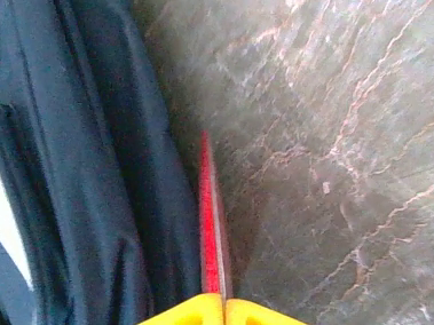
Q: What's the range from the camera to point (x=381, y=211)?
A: Approximately 17.5 centimeters
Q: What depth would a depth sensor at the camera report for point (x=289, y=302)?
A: Approximately 20.5 centimeters
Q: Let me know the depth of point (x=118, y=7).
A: Approximately 23.5 centimeters
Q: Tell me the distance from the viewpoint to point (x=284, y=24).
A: Approximately 22.2 centimeters
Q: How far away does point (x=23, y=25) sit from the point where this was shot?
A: Approximately 20.4 centimeters
